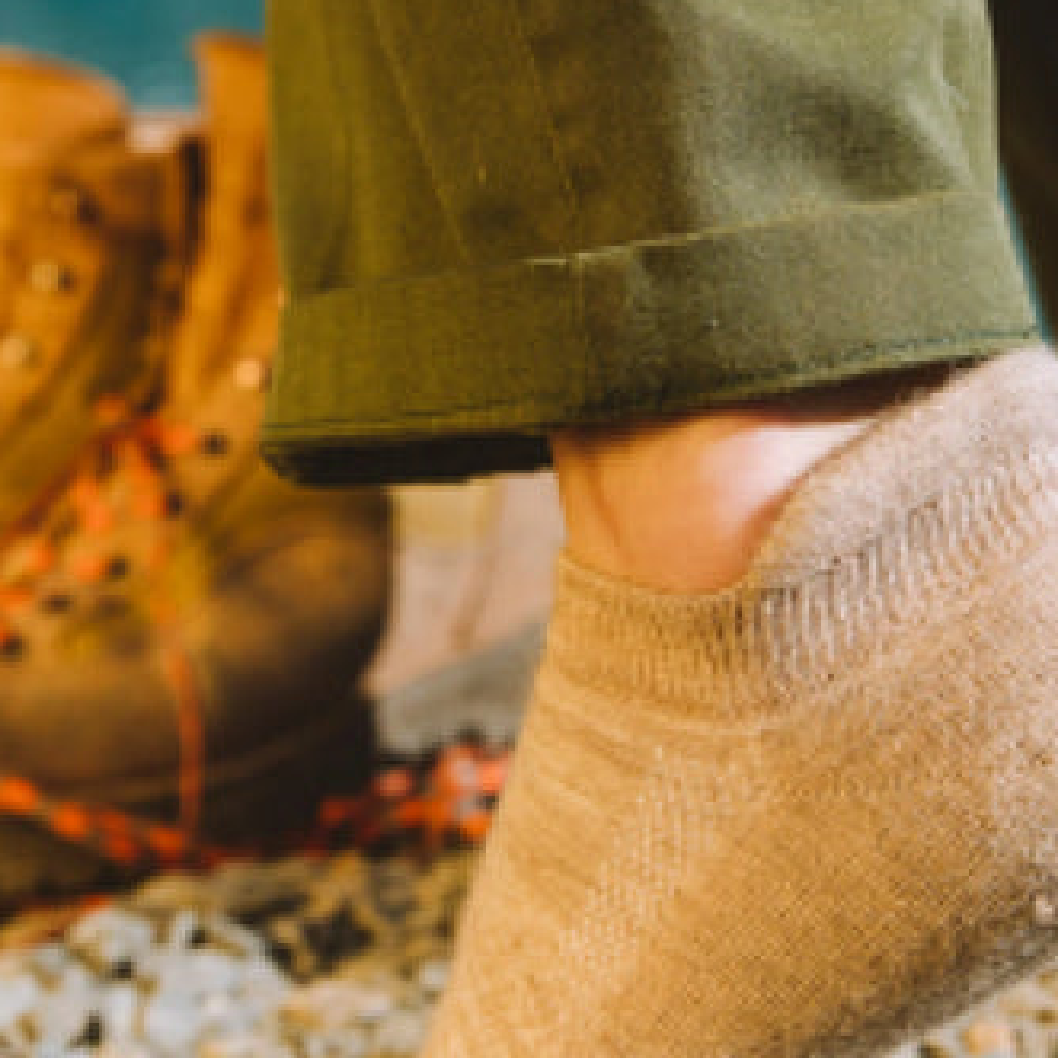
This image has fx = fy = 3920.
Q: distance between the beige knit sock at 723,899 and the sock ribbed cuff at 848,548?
0.062 meters
